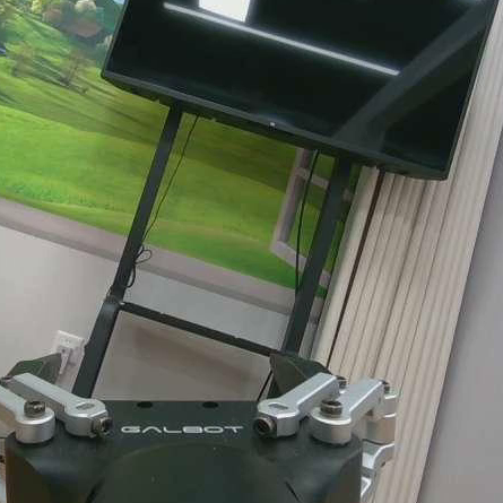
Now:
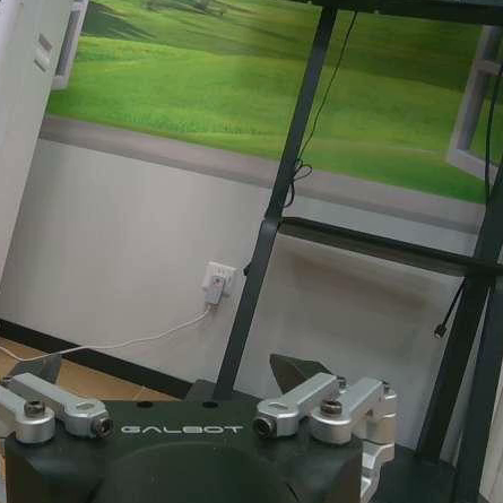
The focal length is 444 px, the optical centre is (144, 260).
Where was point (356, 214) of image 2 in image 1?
[194, 292]
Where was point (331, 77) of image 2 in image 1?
[177, 165]
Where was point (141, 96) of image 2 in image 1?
[0, 159]
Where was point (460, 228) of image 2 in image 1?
[278, 310]
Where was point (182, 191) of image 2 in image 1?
[35, 258]
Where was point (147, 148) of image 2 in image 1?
[2, 212]
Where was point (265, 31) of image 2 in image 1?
[122, 113]
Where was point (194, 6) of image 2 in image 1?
[58, 79]
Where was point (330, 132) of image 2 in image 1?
[175, 215]
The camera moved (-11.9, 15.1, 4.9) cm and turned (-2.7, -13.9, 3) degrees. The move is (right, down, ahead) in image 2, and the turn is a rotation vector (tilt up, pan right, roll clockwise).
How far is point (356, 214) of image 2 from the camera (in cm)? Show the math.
Match in image 1: (194, 292)
Lens distortion: small
Without the rotation = (194, 292) rotated by (2.7, 13.9, -3) degrees = (309, 266)
Parallax in y = 266 − 214 = 52 px
Pixels from centre = 266 − 260 = 6 px
Depth = (focal length × move down − pixels from centre × move ahead) / parallax = (444 × 15.1 − 6 × 4.9) / 52 = (6704.4 − 29.4) / 52 = 6675 / 52 = 128.4 cm
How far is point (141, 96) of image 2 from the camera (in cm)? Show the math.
Match in image 1: (0, 159)
Lens distortion: small
Without the rotation = (0, 159) rotated by (2.7, 13.9, -3) degrees = (106, 147)
Parallax in y = 147 − 96 = 51 px
Pixels from centre = 147 − 260 = -113 px
Depth = (focal length × move down − pixels from centre × move ahead) / parallax = (444 × 15.1 − (-113) × 4.9) / 51 = (6704.4 − (-553.7)) / 51 = 7258.1 / 51 = 142.3 cm
